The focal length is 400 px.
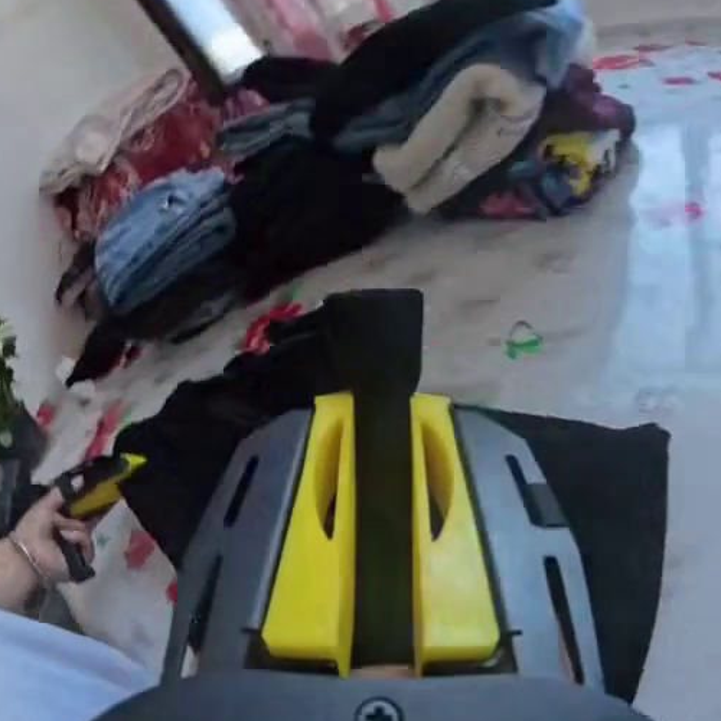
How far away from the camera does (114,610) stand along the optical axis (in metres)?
0.41

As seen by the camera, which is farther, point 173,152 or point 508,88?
point 173,152

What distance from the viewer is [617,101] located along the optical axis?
0.49m

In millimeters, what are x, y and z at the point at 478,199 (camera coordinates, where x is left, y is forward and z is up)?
(-164, 538, 228)

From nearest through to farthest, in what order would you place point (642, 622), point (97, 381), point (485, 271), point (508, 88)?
point (642, 622)
point (508, 88)
point (485, 271)
point (97, 381)

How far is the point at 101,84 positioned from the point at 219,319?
5.006ft

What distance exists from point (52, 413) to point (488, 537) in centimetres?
159.9

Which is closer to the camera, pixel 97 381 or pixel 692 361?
pixel 692 361

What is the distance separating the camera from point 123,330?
30.27 inches

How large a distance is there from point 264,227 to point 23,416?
90.9 centimetres

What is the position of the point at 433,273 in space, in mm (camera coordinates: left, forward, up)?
(-96, 531, 117)

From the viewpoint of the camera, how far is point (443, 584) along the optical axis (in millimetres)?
63

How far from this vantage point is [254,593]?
0.06 meters

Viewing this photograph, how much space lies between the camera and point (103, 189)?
112.4cm

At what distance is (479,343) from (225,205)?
538 millimetres

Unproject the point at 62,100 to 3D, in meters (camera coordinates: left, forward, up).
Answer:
(1.241, 1.249, 1.137)

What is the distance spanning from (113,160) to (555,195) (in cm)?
133.6

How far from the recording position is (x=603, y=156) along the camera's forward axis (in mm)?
424

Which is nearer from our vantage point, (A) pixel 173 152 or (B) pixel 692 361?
(B) pixel 692 361

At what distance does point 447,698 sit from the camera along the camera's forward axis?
0.04 meters

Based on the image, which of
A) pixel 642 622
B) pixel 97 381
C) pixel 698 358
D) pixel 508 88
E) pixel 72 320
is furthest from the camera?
pixel 72 320

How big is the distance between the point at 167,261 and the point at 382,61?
50.5cm

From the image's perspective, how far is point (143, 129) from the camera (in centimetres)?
119.4
